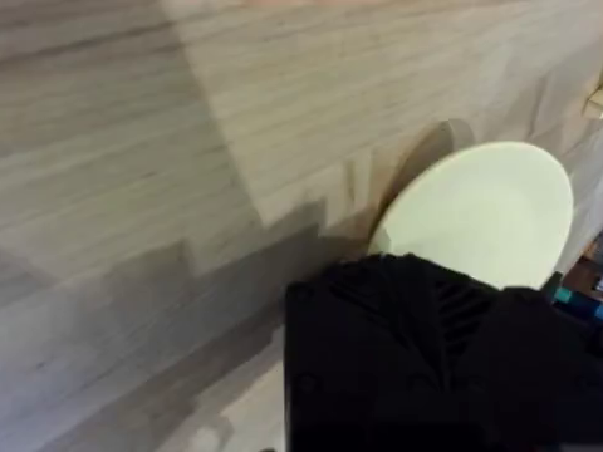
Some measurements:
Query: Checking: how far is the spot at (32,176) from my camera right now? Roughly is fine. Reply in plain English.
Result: 86mm.
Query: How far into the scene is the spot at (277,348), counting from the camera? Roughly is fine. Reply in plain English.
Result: It's roughly 182mm from the lens.
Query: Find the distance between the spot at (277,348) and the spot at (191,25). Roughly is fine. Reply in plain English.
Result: ~125mm
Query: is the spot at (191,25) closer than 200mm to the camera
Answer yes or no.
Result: yes
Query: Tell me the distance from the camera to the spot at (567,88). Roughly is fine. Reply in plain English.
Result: Somewhere near 346mm.
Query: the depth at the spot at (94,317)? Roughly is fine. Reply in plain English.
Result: 110mm from the camera.
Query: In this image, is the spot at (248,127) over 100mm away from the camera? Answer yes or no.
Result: yes
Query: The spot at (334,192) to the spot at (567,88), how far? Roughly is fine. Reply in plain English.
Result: approx 268mm
